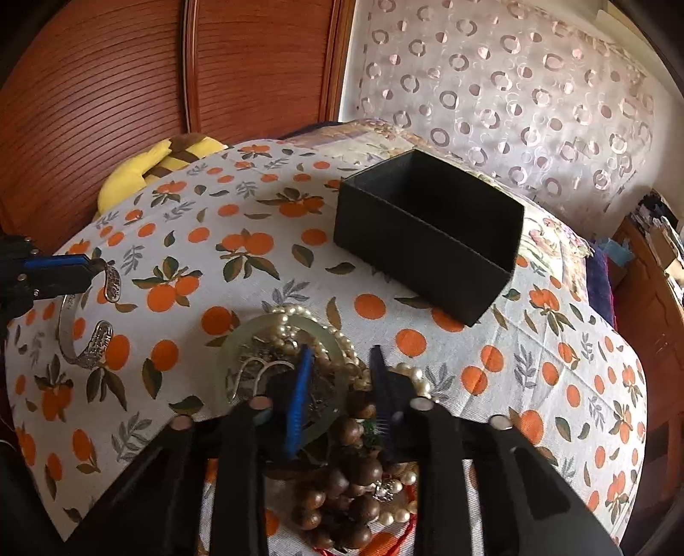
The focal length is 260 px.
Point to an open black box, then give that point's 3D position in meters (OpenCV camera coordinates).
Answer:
(428, 240), at (0.053, -0.029, 0.152)

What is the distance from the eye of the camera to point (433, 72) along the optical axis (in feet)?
4.380

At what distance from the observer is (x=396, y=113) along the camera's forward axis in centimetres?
172.8

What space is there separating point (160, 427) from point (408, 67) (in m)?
2.243

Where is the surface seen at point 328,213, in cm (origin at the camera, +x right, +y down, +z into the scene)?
(-1.2, -6.9, 23.8)

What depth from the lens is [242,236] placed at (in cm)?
20.8

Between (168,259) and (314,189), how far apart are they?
0.535 ft

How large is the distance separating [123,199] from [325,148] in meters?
0.714

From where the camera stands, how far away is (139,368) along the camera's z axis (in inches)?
4.91

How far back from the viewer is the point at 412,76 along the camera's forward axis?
1.439 m

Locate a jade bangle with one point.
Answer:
(235, 345)

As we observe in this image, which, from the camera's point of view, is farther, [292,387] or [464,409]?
[464,409]

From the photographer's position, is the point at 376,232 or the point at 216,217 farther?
the point at 216,217

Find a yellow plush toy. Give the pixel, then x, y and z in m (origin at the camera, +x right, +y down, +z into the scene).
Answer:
[158,165], at (-0.388, -0.263, 0.418)

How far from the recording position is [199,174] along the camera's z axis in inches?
10.85

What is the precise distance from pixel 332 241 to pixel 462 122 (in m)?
1.940

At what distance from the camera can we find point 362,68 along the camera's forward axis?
157.6 cm

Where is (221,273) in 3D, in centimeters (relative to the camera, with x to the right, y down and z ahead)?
(-8.8, -1.1, 18.0)

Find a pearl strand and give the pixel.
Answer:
(282, 331)

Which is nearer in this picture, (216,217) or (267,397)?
(267,397)

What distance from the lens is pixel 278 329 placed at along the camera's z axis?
132 millimetres
